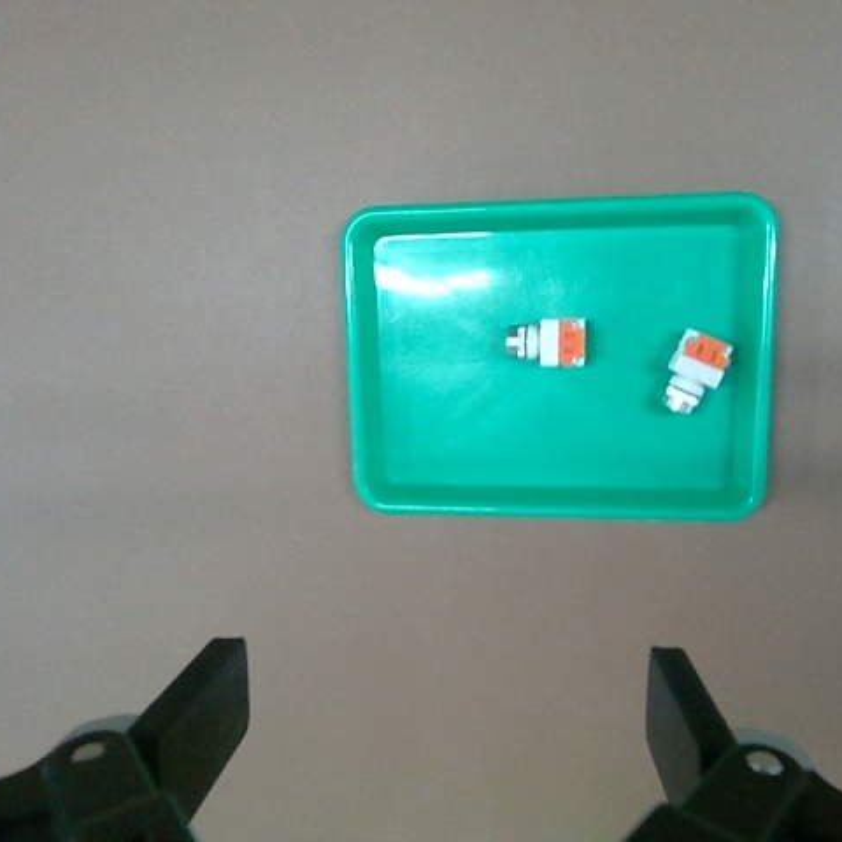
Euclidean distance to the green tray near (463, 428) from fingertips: 42 cm.
